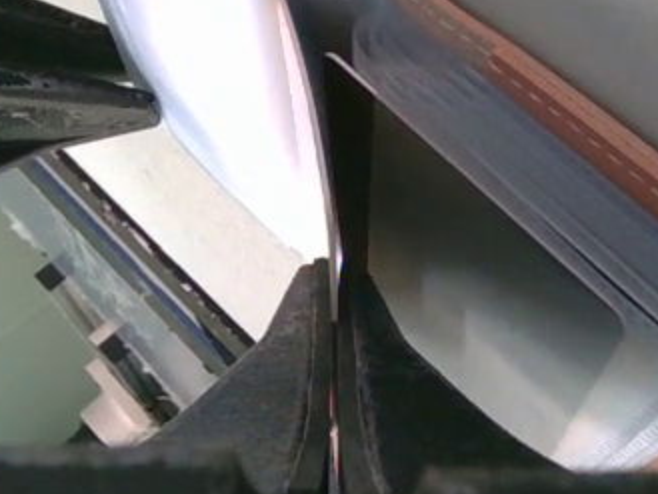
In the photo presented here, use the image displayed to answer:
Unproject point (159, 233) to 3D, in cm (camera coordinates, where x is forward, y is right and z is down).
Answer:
(38.4, -7.5, -0.7)

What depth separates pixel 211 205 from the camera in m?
0.280

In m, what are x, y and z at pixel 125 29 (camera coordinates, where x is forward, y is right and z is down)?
(0.181, -0.043, -0.046)

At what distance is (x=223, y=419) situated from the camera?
0.084 meters

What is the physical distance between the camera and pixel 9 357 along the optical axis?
1.633 m

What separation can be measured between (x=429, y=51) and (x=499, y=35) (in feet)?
0.035

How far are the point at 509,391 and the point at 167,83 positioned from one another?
0.312 ft

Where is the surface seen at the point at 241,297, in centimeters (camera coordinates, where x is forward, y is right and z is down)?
(33.9, -3.4, 1.9)

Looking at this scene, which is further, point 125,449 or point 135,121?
point 135,121

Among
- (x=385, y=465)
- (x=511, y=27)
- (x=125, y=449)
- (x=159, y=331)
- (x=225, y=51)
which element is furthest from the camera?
(x=159, y=331)

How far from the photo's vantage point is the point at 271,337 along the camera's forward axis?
108 mm

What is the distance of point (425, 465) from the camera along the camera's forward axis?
0.072m

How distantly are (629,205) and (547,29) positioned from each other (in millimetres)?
24

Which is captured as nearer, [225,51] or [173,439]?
[173,439]

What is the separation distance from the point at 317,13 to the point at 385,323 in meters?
0.047

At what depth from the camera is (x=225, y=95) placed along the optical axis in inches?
6.71

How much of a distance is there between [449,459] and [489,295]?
69 mm

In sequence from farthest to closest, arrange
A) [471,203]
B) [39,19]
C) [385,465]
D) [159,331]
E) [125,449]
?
[159,331] > [39,19] > [471,203] > [385,465] > [125,449]

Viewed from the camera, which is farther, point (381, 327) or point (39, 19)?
point (39, 19)

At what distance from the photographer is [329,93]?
13.4 centimetres

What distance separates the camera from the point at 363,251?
0.146 meters

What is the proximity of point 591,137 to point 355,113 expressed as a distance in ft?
0.142

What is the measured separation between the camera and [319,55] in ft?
0.427
